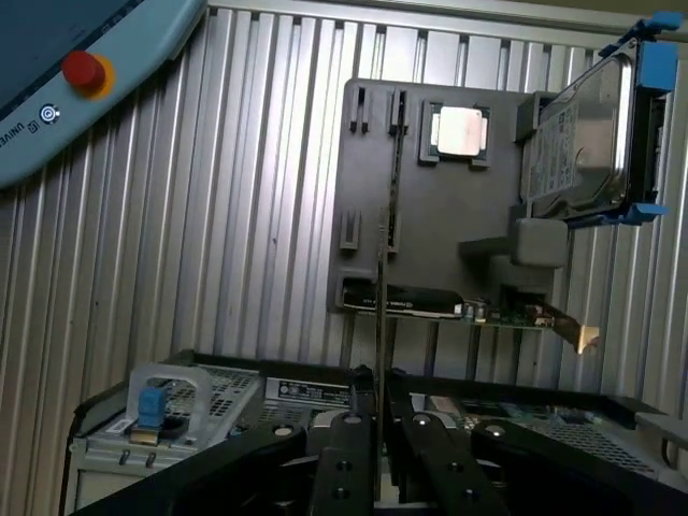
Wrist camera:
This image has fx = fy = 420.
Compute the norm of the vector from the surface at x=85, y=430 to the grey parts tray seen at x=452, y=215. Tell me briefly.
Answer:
Approximately 0.316 m.
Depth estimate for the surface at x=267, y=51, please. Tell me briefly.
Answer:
It's 0.397 m away.
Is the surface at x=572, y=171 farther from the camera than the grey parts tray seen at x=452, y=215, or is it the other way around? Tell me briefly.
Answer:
The grey parts tray seen at x=452, y=215.
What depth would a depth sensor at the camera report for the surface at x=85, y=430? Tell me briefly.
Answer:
About 0.231 m.
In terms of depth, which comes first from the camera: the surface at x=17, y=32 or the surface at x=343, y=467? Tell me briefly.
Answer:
I'd say the surface at x=343, y=467.
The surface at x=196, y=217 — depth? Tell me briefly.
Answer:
0.392 m or so.
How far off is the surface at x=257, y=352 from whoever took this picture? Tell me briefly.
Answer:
I'd estimate 0.394 m.
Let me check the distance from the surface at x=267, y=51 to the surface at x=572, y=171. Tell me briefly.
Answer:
About 0.288 m.
